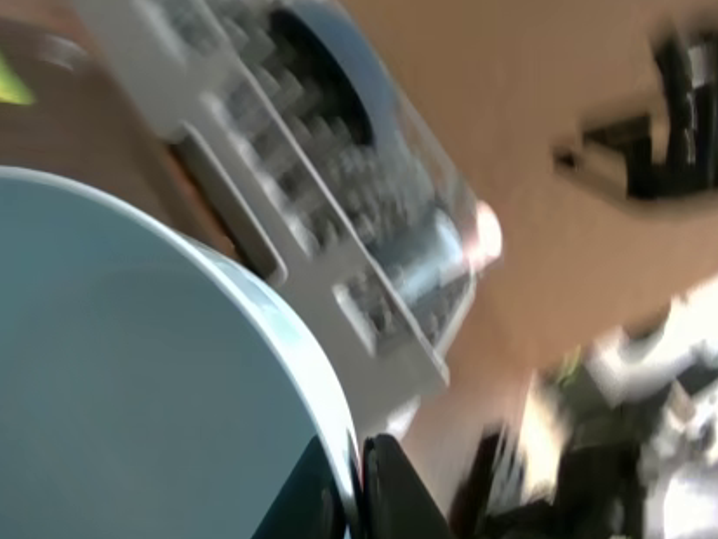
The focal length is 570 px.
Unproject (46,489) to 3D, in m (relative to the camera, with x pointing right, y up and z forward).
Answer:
(-0.075, -0.052, 0.134)

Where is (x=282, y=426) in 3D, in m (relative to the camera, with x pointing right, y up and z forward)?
(-0.017, -0.034, 0.123)

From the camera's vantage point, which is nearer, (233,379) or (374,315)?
(233,379)

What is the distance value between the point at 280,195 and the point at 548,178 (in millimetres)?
651

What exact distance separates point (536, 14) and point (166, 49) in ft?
2.221

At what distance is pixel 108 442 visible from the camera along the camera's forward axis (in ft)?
0.445

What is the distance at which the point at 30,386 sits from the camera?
133 millimetres

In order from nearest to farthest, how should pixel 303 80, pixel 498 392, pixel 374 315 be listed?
pixel 374 315 → pixel 303 80 → pixel 498 392

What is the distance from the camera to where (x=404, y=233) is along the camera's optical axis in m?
0.634

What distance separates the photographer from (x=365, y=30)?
1.020 metres

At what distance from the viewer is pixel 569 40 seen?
90.5 centimetres

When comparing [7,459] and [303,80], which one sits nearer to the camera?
[7,459]

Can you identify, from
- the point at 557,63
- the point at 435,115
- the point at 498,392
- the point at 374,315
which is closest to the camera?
the point at 374,315

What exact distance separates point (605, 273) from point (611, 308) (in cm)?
6.5

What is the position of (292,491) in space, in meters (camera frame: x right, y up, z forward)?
(-0.008, -0.028, 0.072)

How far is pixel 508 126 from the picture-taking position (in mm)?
977

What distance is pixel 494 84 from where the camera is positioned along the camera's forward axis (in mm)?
965

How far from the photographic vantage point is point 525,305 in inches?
41.48

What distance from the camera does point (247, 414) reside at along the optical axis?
0.416 ft

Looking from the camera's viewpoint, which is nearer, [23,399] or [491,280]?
[23,399]

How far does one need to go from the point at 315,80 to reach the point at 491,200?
1.710 ft

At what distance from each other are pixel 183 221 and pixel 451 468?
0.370 m

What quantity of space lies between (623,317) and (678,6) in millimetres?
507
